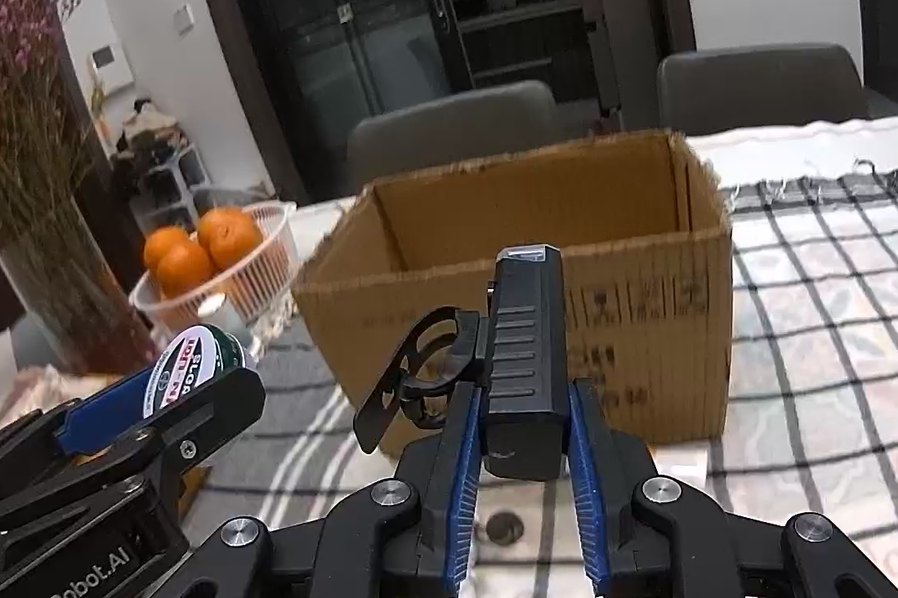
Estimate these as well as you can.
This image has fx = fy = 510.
The black bike light measures 0.7 inches across.
The camera is separated from the black bike light by 4.2 inches.
